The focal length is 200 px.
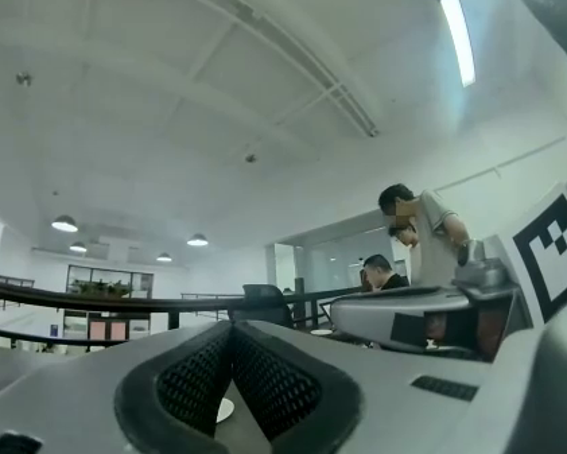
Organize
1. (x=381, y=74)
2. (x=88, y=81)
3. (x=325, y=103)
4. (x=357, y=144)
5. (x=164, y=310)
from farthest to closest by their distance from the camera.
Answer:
(x=357, y=144) → (x=325, y=103) → (x=381, y=74) → (x=88, y=81) → (x=164, y=310)

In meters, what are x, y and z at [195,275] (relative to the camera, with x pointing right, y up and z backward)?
(-2.844, -1.656, -6.223)

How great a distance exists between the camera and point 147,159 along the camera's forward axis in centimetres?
328.9

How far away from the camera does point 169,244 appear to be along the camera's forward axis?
233.80 inches

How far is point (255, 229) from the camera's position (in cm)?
503.1

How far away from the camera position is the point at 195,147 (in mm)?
3373

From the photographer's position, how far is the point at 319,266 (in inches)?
240.15

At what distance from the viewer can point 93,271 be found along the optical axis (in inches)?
168.32

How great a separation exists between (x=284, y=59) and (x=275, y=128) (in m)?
1.219

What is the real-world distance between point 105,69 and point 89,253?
5371 millimetres

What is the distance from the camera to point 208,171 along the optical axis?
412.9 centimetres

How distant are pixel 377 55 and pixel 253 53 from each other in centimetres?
159.8

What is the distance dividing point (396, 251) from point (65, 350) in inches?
389.44

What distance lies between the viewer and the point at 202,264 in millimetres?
6067

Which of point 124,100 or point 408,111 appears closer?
point 124,100

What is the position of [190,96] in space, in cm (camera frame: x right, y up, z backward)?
(-118.0, 180.8, -226.8)

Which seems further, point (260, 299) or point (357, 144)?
point (357, 144)

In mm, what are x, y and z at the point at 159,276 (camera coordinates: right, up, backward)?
(-3830, -1641, -5530)

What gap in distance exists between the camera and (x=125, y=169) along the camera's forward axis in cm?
330.8

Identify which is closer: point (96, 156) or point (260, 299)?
point (260, 299)

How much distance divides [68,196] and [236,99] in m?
4.780

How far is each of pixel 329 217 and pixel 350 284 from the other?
2497 mm

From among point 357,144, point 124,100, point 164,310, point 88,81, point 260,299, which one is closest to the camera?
point 164,310
